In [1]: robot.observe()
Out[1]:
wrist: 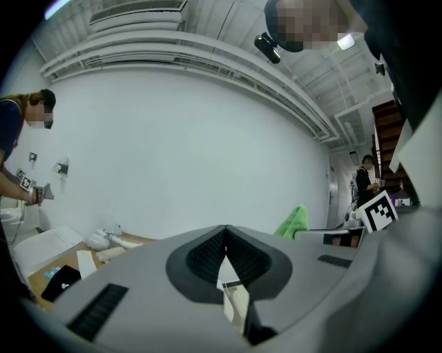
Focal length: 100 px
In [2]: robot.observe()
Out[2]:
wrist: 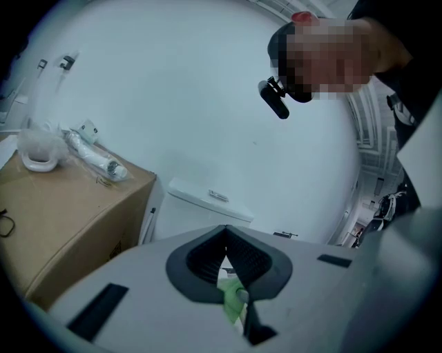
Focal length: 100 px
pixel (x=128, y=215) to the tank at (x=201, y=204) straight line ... 27 cm
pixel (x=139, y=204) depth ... 36 cm
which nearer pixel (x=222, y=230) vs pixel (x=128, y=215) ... pixel (x=222, y=230)
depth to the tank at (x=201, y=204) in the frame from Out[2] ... 33 cm
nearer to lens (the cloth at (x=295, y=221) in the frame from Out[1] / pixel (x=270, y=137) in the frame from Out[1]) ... the cloth at (x=295, y=221) in the frame from Out[1]
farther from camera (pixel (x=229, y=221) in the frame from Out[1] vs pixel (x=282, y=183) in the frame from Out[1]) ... pixel (x=282, y=183) in the frame from Out[1]
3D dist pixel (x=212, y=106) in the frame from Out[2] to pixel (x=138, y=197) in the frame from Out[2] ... 53 cm
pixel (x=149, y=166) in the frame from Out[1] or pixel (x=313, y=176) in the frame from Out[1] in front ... pixel (x=149, y=166) in the frame from Out[1]
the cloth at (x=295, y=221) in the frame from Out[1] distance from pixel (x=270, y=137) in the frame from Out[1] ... 142 cm
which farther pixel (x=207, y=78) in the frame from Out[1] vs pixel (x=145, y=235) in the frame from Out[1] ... pixel (x=207, y=78) in the frame from Out[1]
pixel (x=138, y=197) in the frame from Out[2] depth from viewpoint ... 31 cm
